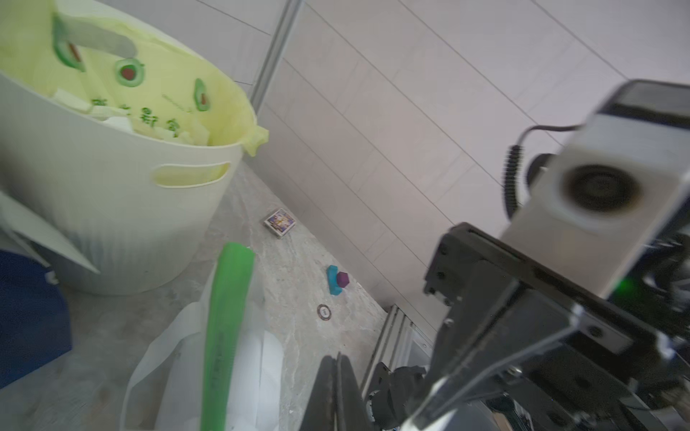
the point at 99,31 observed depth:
31 centimetres
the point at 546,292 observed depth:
12 centimetres
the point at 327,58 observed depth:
62 centimetres
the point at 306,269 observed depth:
64 centimetres
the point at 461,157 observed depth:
56 centimetres
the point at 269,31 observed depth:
62 centimetres
